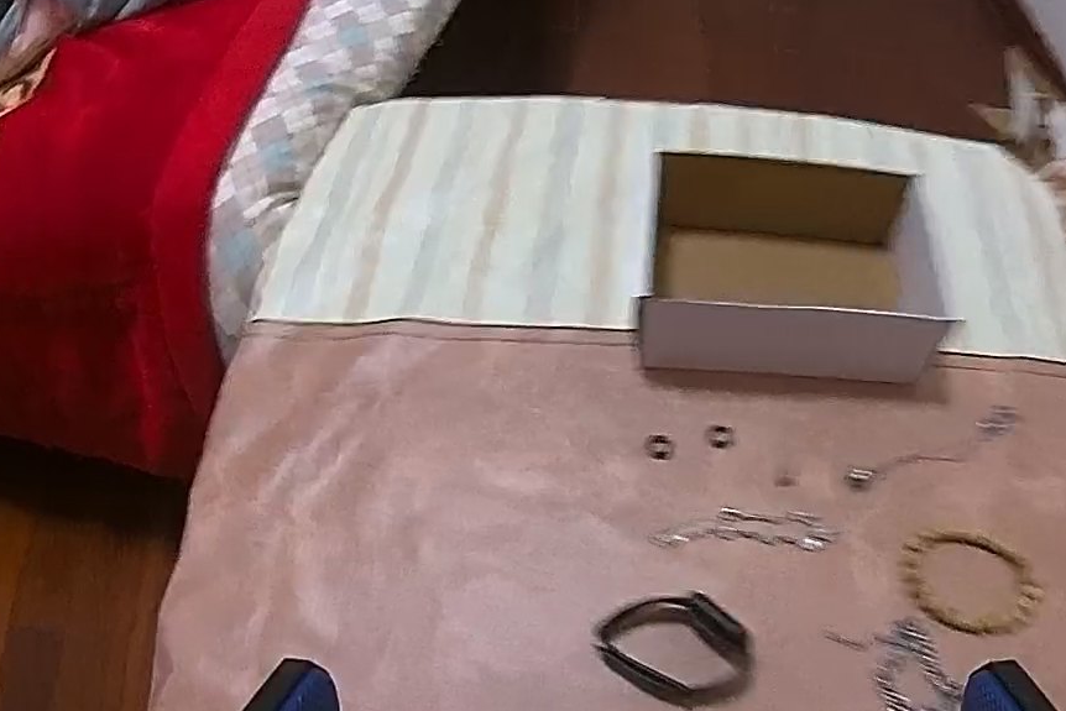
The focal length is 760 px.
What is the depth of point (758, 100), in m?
1.233
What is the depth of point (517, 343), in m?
0.459
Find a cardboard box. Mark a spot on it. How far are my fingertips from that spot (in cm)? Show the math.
Where the fingertips would meet: at (643, 640), depth ~ 13.1 cm
Cardboard box: at (779, 265), depth ~ 49.0 cm
Forward = object depth - fingertip depth = 49.0 - 13.1 = 35.9 cm
Right of the fingertips ~ 9.0 cm
Down from the fingertips ~ -15.3 cm
Straight-line distance = sqrt(forward**2 + right**2 + down**2) = sqrt(35.9**2 + 9.0**2 + (-15.3)**2) = 40.0 cm
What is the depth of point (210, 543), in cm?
39.1
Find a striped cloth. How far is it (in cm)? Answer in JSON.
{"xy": [437, 209], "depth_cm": 50.7}
